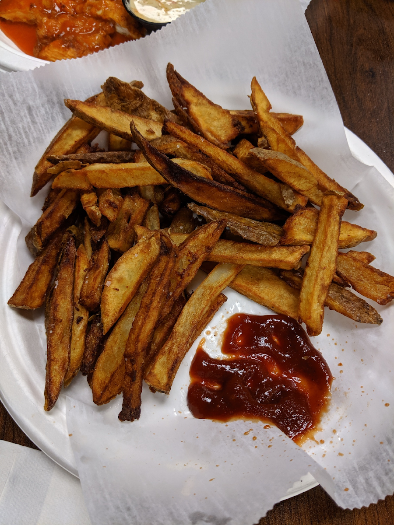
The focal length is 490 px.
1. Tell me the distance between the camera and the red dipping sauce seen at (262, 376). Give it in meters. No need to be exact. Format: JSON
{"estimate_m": 0.30}
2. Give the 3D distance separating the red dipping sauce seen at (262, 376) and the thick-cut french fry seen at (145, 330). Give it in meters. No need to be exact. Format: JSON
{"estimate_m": 0.09}
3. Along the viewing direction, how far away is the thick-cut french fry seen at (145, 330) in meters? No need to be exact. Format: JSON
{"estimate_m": 0.25}
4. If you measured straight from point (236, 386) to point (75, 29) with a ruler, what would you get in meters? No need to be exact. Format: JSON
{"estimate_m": 0.32}
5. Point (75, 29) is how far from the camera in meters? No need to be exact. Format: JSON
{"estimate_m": 0.41}
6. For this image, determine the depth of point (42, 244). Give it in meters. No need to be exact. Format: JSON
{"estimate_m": 0.29}
